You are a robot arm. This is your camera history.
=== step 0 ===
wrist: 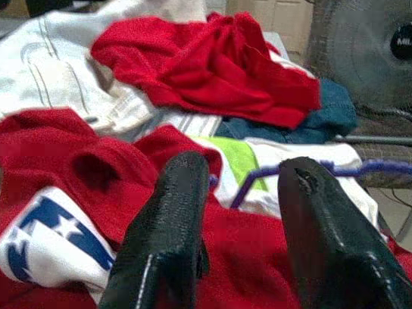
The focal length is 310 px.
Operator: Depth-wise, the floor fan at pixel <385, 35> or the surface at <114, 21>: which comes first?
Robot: the surface at <114, 21>
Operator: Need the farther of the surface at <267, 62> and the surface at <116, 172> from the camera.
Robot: the surface at <267, 62>
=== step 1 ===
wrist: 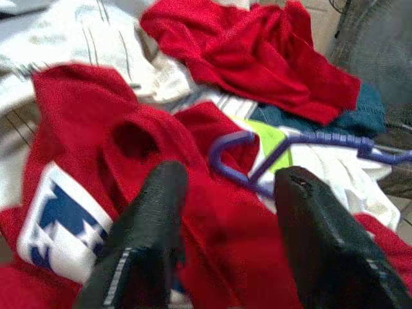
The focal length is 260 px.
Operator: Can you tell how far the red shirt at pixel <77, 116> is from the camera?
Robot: 14.1 centimetres
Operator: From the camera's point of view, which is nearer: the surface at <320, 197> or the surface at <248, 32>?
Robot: the surface at <320, 197>
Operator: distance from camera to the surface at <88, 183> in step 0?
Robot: 17.4 centimetres
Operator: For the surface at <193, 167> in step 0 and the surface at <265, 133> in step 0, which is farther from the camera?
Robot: the surface at <265, 133> in step 0
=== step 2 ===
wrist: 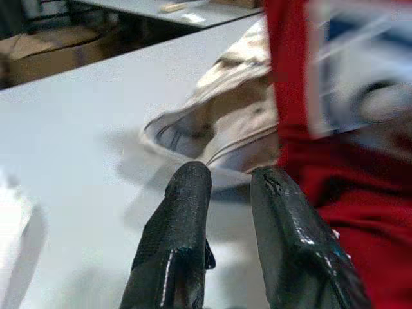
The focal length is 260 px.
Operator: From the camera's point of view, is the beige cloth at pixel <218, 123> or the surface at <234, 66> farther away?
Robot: the surface at <234, 66>
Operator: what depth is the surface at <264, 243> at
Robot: 7.4 centimetres
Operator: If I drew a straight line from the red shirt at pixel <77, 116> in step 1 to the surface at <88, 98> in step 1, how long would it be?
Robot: 1.6 centimetres
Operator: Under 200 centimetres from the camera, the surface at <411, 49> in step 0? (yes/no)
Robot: yes
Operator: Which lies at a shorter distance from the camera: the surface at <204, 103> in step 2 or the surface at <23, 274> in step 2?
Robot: the surface at <23, 274> in step 2
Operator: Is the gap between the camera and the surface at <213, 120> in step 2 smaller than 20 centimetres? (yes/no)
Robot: no
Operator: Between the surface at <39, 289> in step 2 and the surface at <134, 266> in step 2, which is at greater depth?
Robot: the surface at <39, 289> in step 2
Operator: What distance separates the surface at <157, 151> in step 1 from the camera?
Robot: 14.7 centimetres
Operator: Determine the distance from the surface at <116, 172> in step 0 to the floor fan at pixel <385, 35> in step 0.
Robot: 81.0 centimetres
